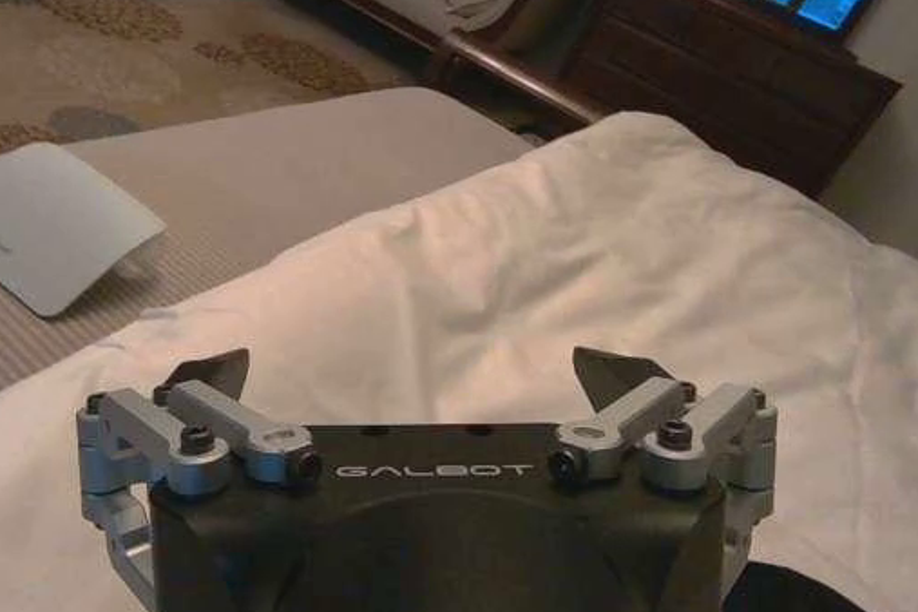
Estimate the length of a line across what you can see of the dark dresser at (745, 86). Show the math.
Actual size ≈ 110.3 cm
Edge pixels: (588, 21), (863, 135)
Apparent size = √((863 - 588)² + (135 - 21)²) = 298 px
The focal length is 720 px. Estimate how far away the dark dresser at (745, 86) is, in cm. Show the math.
Depth = focal length · actual size / apparent size = 720 · 110.3 / 298 = 266.5 cm
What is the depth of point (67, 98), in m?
1.939
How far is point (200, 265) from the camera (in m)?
0.804
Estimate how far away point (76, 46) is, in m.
2.237
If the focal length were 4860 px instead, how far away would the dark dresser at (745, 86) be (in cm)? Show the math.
Depth = focal length · actual size / apparent size = 4860 · 110.3 / 298 = 1798.9 cm
